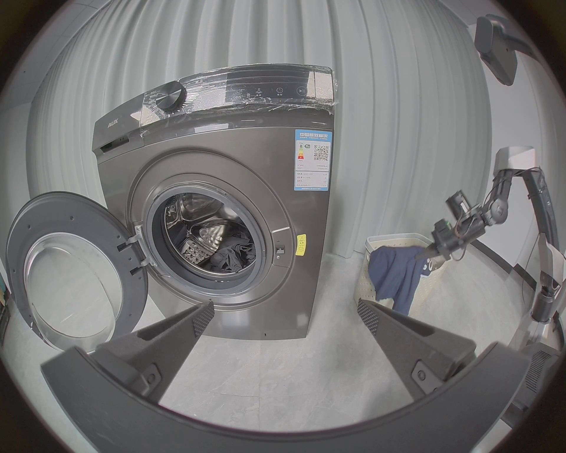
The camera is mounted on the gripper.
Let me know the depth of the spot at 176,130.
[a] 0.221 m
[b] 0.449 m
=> [a] 0.221 m
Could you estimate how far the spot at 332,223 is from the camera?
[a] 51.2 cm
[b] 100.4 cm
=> [b] 100.4 cm
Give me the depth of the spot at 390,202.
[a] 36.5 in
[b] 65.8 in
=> [a] 36.5 in
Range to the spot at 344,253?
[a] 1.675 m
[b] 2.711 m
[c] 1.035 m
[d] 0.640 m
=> [c] 1.035 m
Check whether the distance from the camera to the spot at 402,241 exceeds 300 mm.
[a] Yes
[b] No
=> [a] Yes
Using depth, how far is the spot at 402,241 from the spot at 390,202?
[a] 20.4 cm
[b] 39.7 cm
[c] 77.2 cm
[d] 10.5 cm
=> [b] 39.7 cm
